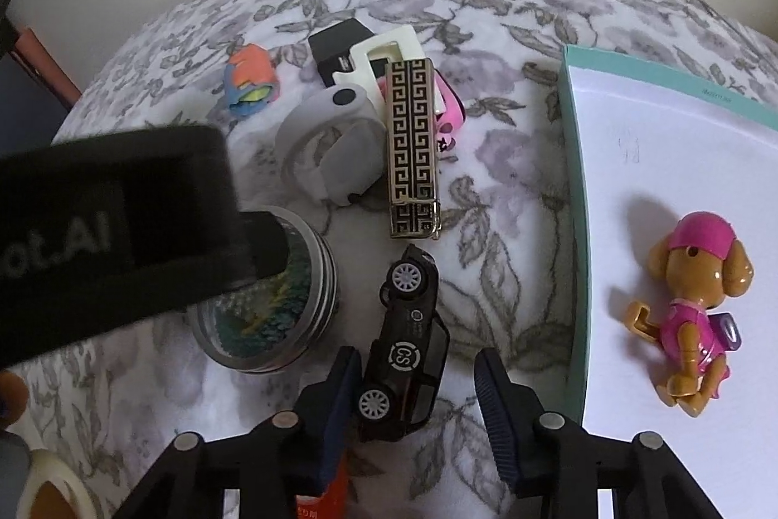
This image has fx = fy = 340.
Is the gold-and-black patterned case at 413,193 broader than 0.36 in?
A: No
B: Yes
B: Yes
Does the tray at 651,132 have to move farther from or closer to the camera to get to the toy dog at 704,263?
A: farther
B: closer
B: closer
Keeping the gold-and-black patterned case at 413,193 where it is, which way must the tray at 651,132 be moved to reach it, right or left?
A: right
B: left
B: left
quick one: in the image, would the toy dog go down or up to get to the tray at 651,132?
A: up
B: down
A: up
